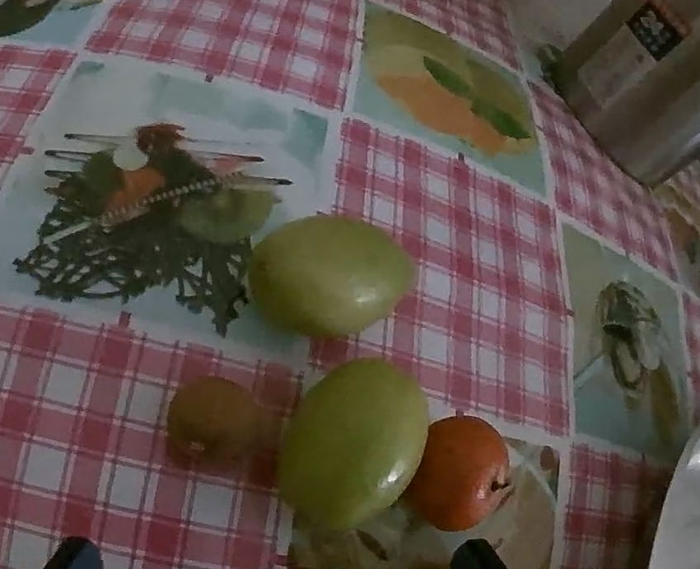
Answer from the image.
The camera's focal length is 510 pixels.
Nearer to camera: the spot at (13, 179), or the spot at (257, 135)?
spot at (13, 179)

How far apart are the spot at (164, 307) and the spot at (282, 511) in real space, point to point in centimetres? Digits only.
7.7

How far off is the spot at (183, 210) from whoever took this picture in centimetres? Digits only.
17.6

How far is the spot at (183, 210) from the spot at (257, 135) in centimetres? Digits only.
5.1

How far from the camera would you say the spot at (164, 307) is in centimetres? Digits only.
15.8

